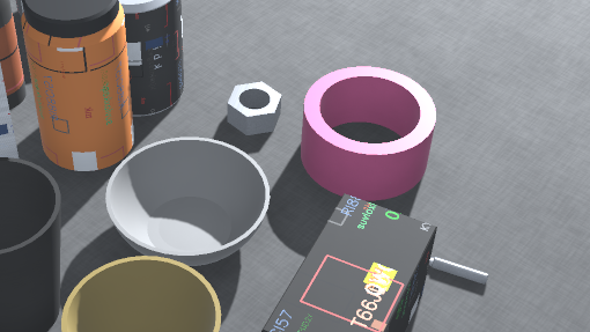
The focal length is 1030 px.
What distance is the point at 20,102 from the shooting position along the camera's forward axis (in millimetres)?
835

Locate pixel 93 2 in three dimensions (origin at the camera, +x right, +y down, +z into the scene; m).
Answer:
(-0.137, -0.110, 0.699)

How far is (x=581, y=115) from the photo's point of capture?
86.0 cm

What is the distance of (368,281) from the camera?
2.066ft

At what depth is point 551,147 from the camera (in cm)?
83.0

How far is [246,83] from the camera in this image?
32.91 inches

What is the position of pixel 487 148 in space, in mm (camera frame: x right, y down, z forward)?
(153, -14, 826)

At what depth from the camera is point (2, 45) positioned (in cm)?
78.8

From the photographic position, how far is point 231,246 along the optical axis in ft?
2.263

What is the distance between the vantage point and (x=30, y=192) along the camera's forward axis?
65.5cm

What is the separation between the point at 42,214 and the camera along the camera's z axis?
0.660 meters

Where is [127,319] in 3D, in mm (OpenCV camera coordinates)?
(-103, 94, 631)
